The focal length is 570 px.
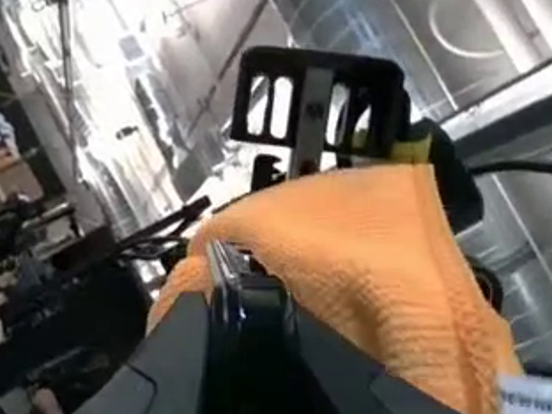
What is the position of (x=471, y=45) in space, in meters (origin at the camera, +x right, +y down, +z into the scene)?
(0.734, -0.621, 2.365)

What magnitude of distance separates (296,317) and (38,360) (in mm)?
538

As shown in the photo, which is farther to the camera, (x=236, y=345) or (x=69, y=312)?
(x=69, y=312)

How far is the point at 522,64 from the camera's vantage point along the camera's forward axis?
209.8cm

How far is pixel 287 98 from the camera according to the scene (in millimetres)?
211

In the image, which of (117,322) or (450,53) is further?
(450,53)

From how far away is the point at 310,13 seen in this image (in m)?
2.814

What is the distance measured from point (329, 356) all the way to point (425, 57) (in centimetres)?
261.8

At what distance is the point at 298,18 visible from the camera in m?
2.900

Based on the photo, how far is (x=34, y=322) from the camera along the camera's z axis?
552 millimetres

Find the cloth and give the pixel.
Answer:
[384, 294]

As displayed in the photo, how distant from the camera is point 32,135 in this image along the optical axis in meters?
4.470

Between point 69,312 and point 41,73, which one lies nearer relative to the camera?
point 69,312

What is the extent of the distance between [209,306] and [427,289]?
0.069m

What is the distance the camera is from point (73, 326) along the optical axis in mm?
555

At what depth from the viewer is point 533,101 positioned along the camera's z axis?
4.782 feet

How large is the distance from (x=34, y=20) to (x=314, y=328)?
5.058 metres

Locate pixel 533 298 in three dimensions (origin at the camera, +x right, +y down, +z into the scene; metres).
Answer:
(0.984, 0.357, 2.417)
